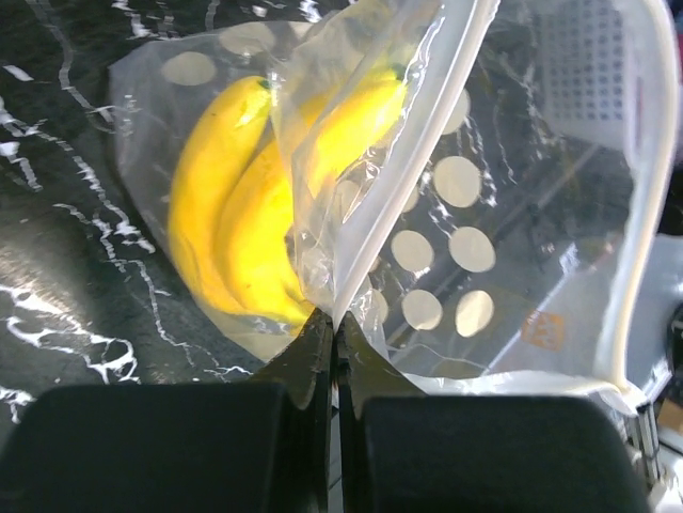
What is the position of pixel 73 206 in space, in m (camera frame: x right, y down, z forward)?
(-0.158, -0.031, 0.241)

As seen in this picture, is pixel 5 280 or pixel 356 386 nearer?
pixel 356 386

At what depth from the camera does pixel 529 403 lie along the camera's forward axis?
0.035 meters

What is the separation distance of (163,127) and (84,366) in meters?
0.159

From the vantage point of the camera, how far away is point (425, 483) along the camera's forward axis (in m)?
0.031

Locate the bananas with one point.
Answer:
(229, 214)

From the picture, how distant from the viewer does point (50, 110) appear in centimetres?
22.5

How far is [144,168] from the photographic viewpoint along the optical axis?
0.256 meters

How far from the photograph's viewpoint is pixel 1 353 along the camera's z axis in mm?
239

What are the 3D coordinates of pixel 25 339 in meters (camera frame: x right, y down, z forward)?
(-0.188, 0.047, 0.243)

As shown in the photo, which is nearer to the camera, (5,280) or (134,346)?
(5,280)

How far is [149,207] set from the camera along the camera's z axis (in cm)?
26.2

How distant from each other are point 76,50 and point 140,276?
13.3 centimetres

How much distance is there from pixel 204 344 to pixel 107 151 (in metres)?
0.144

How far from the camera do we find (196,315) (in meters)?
0.294

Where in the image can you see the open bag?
(459,214)

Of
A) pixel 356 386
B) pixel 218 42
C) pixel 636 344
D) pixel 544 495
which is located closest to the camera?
pixel 544 495

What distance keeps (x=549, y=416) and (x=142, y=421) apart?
33 mm

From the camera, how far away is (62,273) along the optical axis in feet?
0.805
